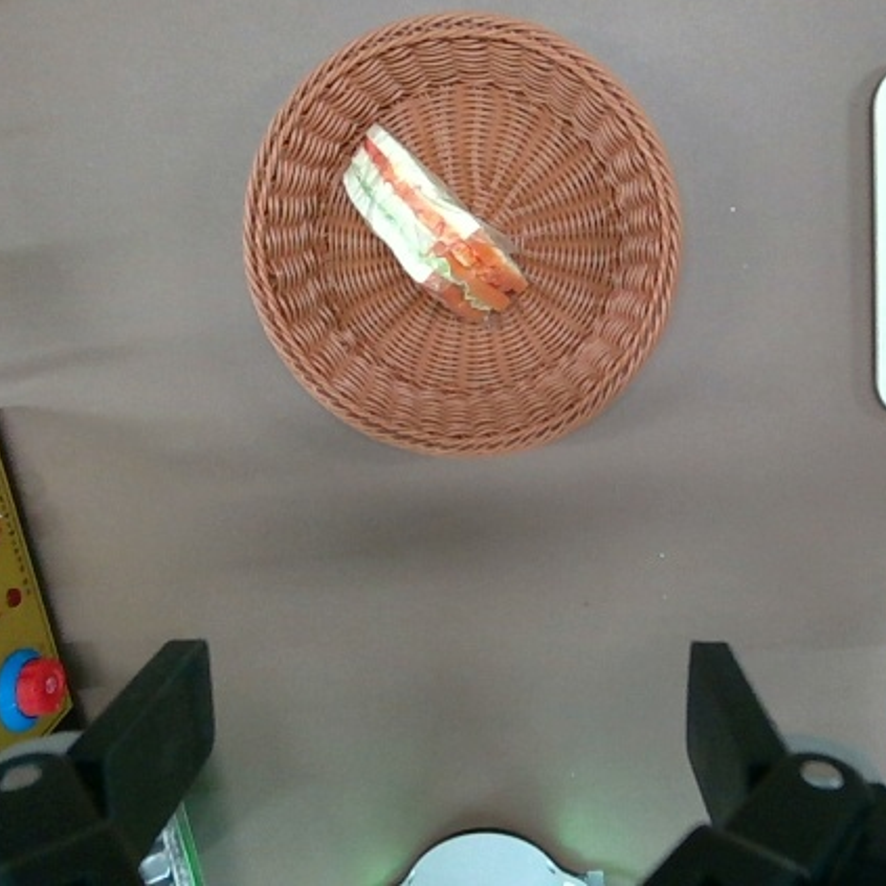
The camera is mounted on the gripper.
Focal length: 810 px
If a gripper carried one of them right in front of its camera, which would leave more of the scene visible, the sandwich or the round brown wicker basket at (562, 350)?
The sandwich.
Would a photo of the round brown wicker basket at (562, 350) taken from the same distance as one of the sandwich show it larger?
Yes.
